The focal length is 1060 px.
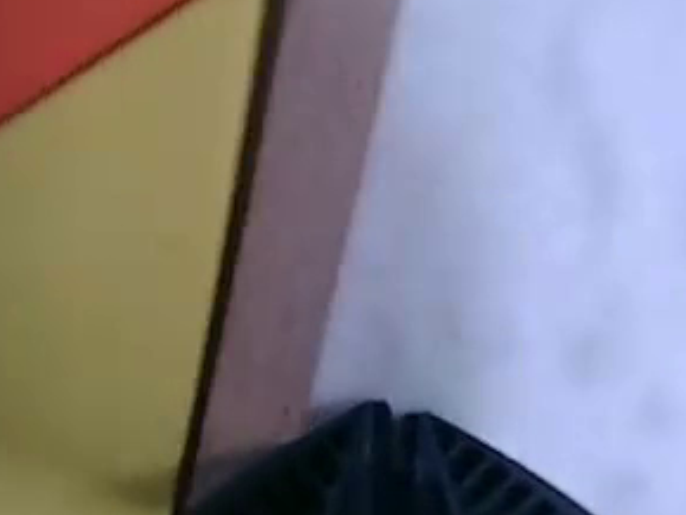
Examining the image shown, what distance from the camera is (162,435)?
13.2cm

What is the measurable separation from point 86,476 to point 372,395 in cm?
3.6

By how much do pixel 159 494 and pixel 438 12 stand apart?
0.068 meters

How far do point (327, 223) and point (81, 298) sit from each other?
1.15 inches

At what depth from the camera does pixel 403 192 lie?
4.93 inches

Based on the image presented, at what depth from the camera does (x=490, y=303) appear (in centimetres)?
13.0

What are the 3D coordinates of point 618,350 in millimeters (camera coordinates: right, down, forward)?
(34, 12, 130)

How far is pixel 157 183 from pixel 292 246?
16mm

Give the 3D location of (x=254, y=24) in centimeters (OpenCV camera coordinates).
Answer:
(-0.9, -2.4, 11.3)

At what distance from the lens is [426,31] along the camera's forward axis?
118mm

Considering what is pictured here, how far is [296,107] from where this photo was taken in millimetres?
117

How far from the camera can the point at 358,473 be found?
0.116 meters

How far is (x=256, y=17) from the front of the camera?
0.370 feet

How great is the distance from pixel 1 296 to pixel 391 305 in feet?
0.147

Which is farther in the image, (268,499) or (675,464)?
(675,464)

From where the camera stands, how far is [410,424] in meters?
0.125

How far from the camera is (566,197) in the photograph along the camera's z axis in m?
0.123

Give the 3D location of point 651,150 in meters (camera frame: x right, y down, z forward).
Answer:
(0.035, -0.012, 0.120)

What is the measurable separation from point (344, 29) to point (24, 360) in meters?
0.054
